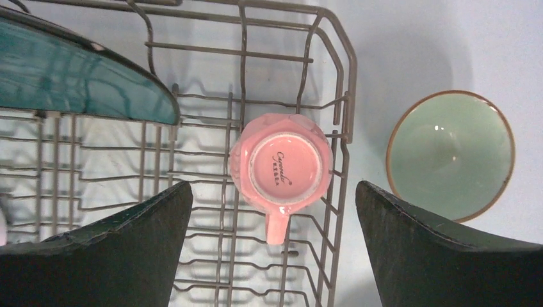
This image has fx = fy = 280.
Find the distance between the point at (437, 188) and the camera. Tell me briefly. 27.4 centimeters, roughly.
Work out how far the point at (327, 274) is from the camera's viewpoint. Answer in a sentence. The depth is 31.0 centimeters.
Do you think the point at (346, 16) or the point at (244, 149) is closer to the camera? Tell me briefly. The point at (244, 149), I think.
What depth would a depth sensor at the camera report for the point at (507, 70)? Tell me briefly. Around 30.5 centimeters.
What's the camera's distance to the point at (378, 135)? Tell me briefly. About 30.1 centimeters from the camera.
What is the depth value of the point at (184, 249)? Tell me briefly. Approximately 29.5 centimeters.
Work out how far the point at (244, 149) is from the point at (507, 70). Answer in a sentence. I get 32.2 centimeters.
